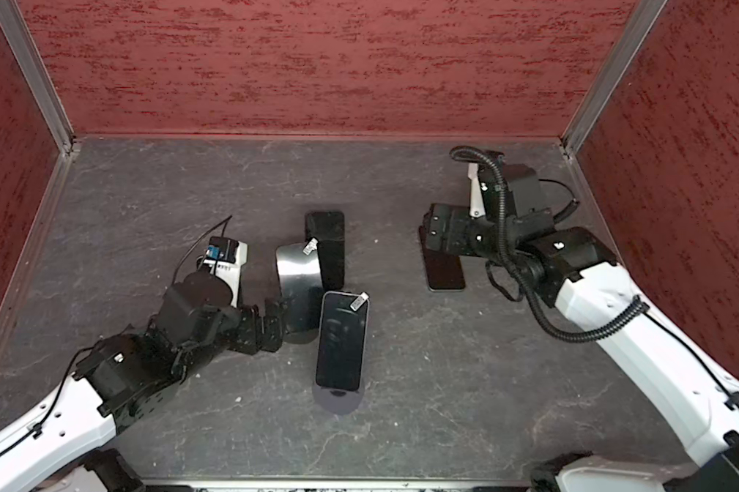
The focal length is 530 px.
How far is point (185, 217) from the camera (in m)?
1.095
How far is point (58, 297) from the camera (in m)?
0.977
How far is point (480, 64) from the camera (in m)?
1.103
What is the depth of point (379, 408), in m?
0.857
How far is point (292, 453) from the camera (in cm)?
81.2
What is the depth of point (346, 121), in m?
1.231
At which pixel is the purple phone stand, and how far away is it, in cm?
(339, 400), 86.0 cm
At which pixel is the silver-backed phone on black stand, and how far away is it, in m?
(299, 272), 0.891 m
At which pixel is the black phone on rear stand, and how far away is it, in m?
(329, 229), 0.938 m
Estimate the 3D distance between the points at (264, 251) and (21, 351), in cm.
45.9
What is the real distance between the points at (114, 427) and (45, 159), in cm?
83.5
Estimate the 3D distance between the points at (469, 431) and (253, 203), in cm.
57.9
